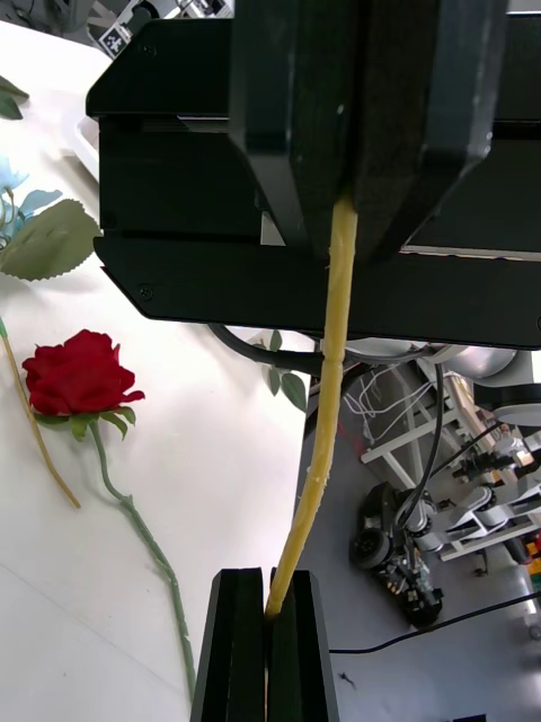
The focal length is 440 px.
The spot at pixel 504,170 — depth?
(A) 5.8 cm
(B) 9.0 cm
B
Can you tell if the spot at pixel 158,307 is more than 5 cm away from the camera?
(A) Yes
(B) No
A
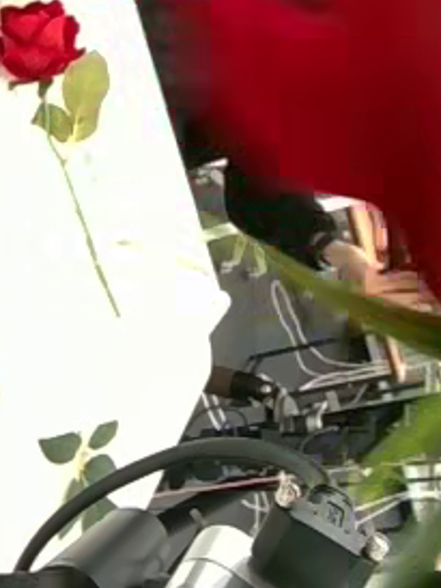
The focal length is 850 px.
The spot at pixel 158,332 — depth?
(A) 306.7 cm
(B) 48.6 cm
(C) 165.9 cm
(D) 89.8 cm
D
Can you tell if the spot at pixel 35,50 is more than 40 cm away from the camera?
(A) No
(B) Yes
B
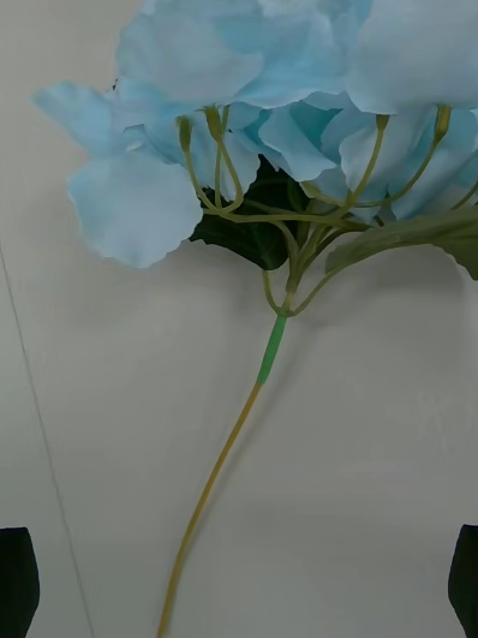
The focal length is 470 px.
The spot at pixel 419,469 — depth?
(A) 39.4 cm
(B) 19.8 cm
B
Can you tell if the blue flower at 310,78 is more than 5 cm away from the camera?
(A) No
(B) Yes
B
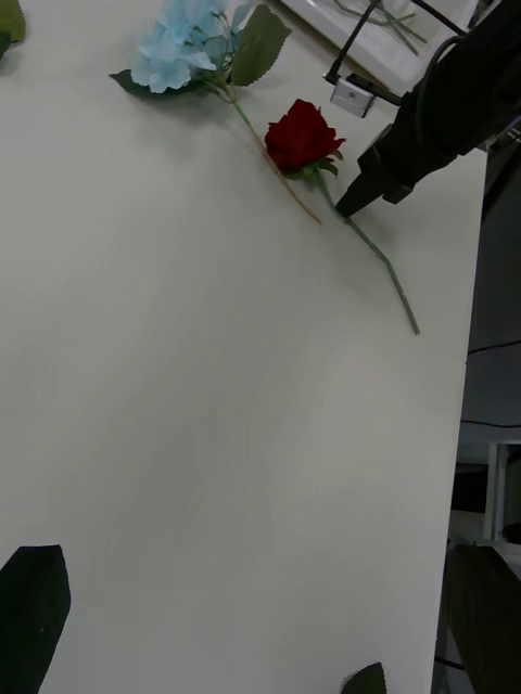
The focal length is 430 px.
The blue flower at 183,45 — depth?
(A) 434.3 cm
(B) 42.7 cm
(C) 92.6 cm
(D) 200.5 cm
B
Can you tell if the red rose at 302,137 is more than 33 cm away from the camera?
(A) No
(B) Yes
B
